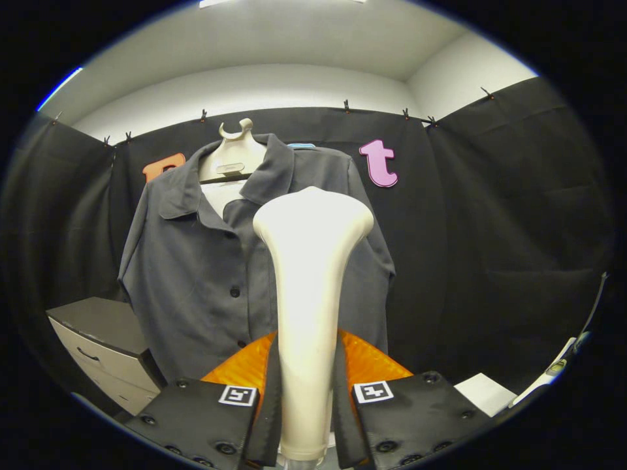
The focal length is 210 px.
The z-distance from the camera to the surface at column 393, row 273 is 289 millimeters.
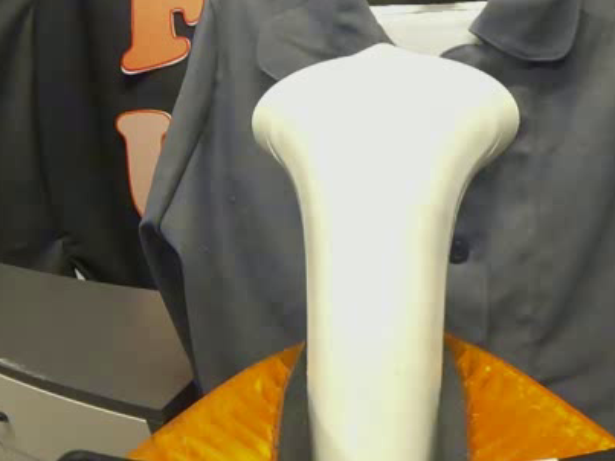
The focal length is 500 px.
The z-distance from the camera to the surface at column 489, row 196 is 326 millimeters.
